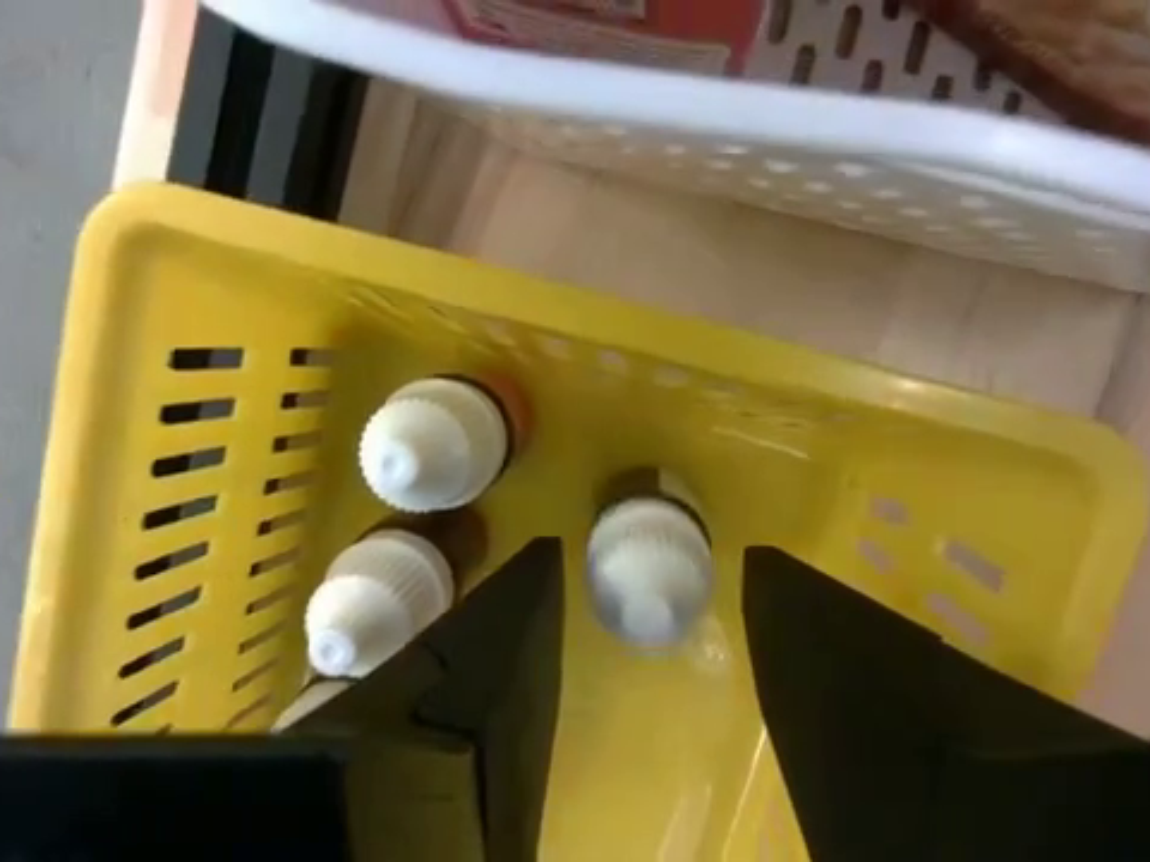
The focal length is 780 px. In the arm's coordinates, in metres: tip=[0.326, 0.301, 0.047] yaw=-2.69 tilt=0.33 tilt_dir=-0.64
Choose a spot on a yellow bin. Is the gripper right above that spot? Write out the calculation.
Yellow bin: pixel (961, 518)
Where the gripper would land: (655, 573)
Gap right in the image ≈ 0.039 m
Gap up in the image ≈ 0.009 m
Image right, in the arm's axes = (cos(yaw), sin(yaw)) = (cos(-2.69), sin(-2.69)) = (-0.900, -0.436)
Image up, in the arm's axes = (-sin(yaw), cos(yaw)) = (0.436, -0.900)
Move = gap right × image right + gap up × image up = 0.039 × (-0.900, -0.436) + 0.009 × (0.436, -0.900) = (-0.031, -0.025) m
Goal = tip + move = (0.326, 0.301) + (-0.031, -0.025) = (0.295, 0.276) m
Distance to move = √((-0.031)² + (-0.025)²) = 0.040 m
Lined up (within 0.02 m)? 0.040 ≥ 0.02, so no
